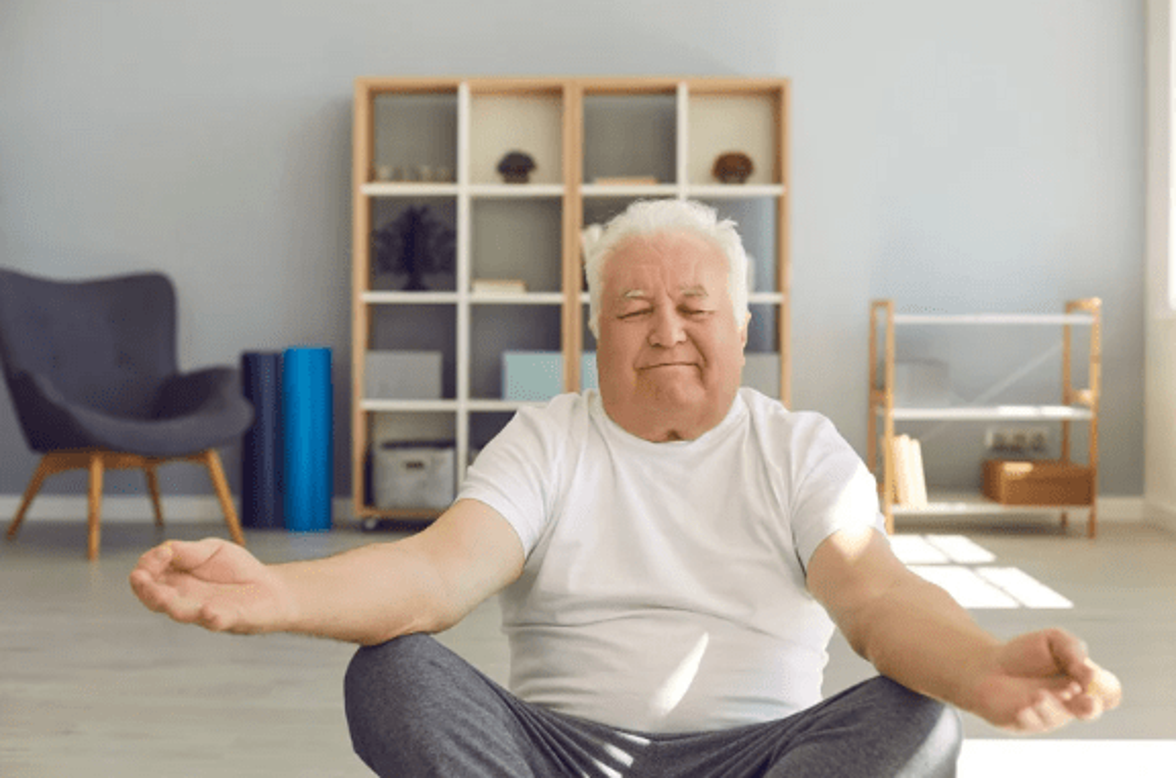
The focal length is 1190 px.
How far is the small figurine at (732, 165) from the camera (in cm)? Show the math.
Opposite edges: (711, 168), (754, 168)
Physical span ≈ 16.9 cm
Apparent span = 754 − 711 = 43 px
Depth = focal length × physical span ÷ apparent span = 1190 × 16.9 ÷ 43 = 467.7 cm
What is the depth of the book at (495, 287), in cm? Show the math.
Opposite edges: (471, 286), (526, 287)
Physical span ≈ 21.7 cm
Apparent span = √((526 − 471)² + (287 − 286)²) = 55 px
Depth = focal length × physical span ÷ apparent span = 1190 × 21.7 ÷ 55 = 469.5 cm
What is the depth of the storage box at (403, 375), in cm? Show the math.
Opposite edges: (363, 375), (442, 375)
Physical span ≈ 31.0 cm
Apparent span = 442 − 363 = 79 px
Depth = focal length × physical span ÷ apparent span = 1190 × 31.0 ÷ 79 = 467.0 cm
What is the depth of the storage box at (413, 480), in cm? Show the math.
Opposite edges: (370, 476), (456, 476)
Physical span ≈ 32.9 cm
Apparent span = 456 − 370 = 86 px
Depth = focal length × physical span ÷ apparent span = 1190 × 32.9 ÷ 86 = 455.2 cm
